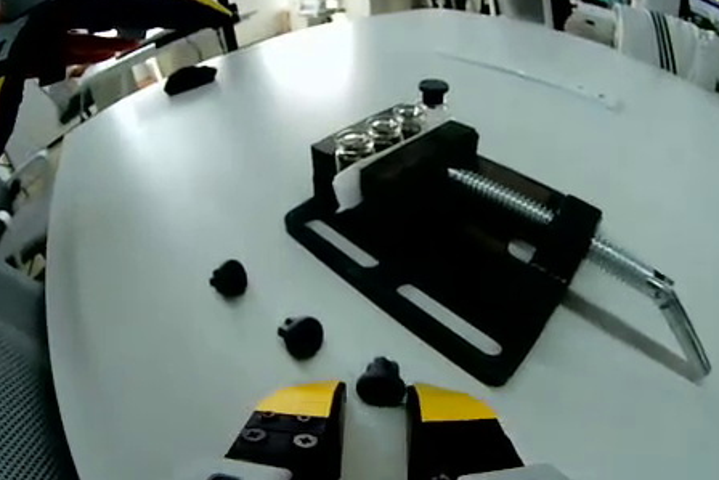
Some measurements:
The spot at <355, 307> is 0 in above the table.
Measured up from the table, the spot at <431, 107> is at 2 in.
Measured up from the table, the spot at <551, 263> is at 1 in.
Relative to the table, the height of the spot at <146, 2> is 6 in.
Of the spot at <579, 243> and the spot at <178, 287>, the spot at <579, 243> is higher.
